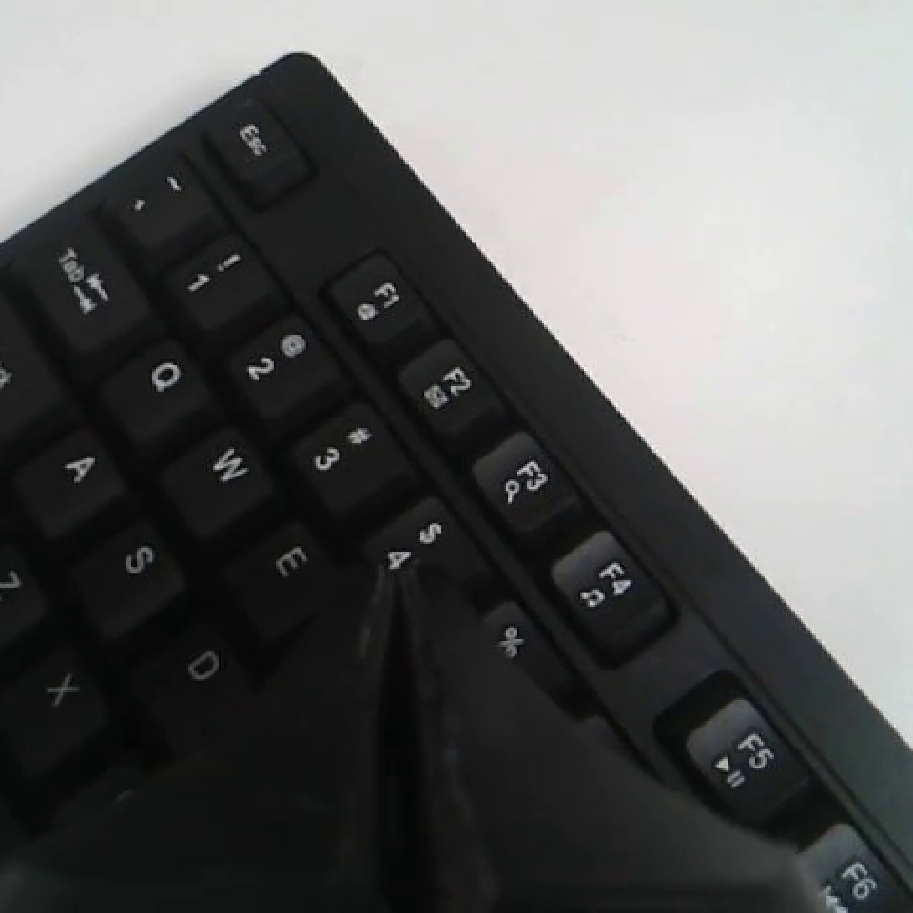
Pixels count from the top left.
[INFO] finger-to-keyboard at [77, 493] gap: 6.1 centimeters
